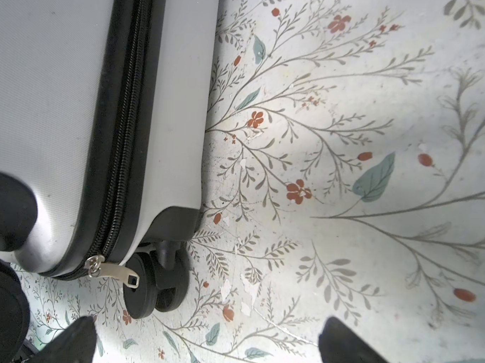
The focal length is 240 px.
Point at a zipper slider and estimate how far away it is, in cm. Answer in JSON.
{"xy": [98, 268], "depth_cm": 15.4}
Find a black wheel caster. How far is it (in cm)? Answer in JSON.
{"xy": [139, 298], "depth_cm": 21.8}
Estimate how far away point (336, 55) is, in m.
0.184
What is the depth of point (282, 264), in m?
0.188
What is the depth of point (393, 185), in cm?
15.1
